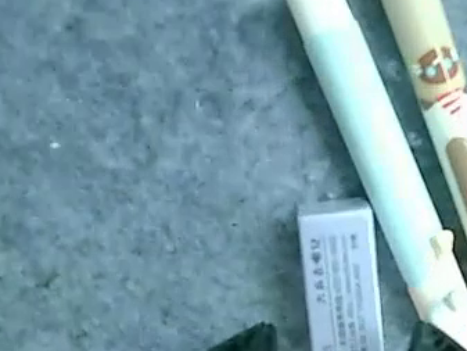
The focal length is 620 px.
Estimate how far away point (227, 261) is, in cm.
14.6
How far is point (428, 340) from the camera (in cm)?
12.2
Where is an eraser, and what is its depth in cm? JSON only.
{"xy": [340, 290], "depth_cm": 13.2}
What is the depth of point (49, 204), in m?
0.145
